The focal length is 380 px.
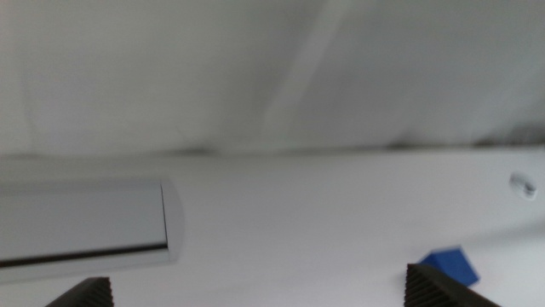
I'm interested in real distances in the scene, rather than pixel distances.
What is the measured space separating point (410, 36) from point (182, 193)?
34.3 cm

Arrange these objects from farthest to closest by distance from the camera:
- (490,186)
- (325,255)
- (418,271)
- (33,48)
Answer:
(490,186) > (325,255) > (33,48) > (418,271)

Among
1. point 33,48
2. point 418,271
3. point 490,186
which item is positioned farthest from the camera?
point 490,186

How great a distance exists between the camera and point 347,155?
23.38 inches

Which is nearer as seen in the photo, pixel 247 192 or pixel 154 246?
pixel 154 246

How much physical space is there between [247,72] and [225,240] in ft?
0.649

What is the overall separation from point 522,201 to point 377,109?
27.7 cm

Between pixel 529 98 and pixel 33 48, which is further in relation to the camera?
pixel 529 98

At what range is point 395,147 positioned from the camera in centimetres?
65.8

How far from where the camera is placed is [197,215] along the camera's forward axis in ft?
1.538

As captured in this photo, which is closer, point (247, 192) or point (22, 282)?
point (22, 282)

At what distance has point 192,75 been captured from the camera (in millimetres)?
428

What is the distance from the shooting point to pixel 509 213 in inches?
23.42

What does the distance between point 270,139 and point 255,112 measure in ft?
0.228

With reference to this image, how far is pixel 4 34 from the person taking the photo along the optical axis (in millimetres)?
328

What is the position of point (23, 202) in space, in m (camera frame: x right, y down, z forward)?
(-0.274, 0.049, 0.420)

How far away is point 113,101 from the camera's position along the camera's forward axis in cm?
42.8

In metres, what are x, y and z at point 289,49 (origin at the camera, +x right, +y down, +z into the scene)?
(0.015, -0.118, 0.426)

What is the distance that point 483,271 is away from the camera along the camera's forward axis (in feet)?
1.711

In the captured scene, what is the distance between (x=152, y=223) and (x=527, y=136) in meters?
0.685

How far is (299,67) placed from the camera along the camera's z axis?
1.498ft

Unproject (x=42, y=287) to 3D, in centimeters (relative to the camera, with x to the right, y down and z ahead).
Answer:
(-22.4, 12.5, 36.9)

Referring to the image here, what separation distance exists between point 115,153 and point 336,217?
0.302 meters
